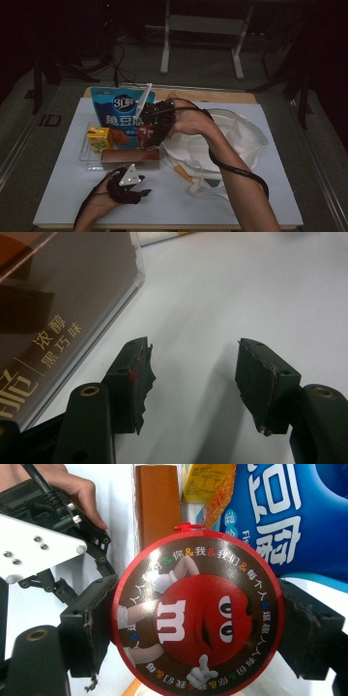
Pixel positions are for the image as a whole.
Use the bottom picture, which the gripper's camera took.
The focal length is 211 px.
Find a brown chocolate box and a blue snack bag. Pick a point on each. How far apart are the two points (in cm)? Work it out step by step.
Brown chocolate box: at (158, 503), depth ≈ 23.4 cm
Blue snack bag: at (301, 517), depth ≈ 13.3 cm
Gap across the image ≈ 10.6 cm
Depth gap = 23.4 - 13.3 = 10.1 cm
Straight-line distance = √(gap across the image² + depth gap²) = √(10.6² + 10.1²) = 14.6 cm
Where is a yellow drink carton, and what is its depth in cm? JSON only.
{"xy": [202, 481], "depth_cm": 24.4}
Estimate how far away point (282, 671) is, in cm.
29.0
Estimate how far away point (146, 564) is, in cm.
7.8
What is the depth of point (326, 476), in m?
0.122
